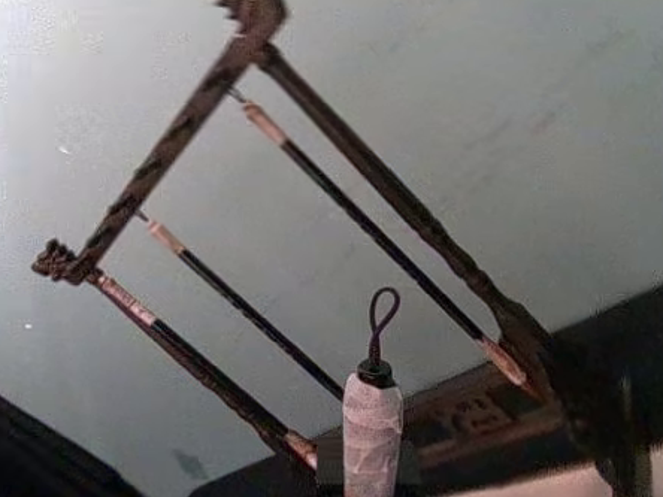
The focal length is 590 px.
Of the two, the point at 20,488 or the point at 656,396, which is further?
the point at 20,488

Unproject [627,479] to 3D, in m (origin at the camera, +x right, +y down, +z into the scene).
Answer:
(0.167, 0.131, 0.323)

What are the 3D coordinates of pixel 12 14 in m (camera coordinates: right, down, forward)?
(-0.279, -0.205, 0.523)

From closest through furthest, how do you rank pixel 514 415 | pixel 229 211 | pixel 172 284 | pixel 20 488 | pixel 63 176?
pixel 514 415 → pixel 229 211 → pixel 63 176 → pixel 172 284 → pixel 20 488

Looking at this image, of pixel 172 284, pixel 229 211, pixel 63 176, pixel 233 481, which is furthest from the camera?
pixel 233 481

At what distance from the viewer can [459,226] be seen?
1.631ft

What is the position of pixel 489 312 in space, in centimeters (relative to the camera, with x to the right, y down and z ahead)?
(14.6, 6.0, 54.2)

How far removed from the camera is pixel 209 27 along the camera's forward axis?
465 millimetres

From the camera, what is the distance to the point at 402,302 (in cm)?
57.0

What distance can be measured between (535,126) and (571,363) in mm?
178

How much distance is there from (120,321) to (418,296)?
1.324ft

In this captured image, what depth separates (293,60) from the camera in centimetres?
45.9

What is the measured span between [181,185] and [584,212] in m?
0.36

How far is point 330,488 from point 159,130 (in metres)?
0.46

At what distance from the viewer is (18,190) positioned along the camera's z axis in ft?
2.17

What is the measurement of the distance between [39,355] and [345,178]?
616mm

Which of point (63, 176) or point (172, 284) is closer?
point (63, 176)

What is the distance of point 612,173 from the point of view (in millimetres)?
426

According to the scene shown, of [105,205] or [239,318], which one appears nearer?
[105,205]

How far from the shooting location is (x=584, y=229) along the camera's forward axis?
0.46m

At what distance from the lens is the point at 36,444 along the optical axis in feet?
3.23

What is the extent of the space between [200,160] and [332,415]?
14.02 inches

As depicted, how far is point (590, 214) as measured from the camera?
450mm
